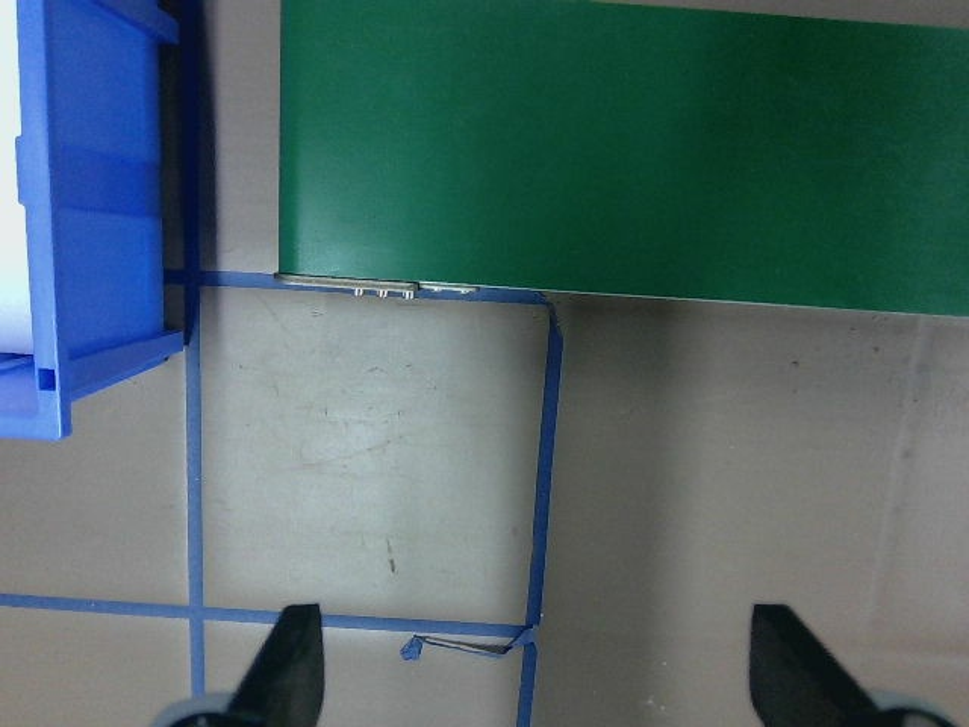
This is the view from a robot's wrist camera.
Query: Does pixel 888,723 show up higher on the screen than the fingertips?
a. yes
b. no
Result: b
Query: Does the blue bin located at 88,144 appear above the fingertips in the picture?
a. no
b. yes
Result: b
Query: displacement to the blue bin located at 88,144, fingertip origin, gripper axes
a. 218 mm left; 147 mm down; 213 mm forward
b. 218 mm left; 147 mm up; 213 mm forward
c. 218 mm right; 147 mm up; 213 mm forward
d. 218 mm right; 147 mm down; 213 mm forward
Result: b
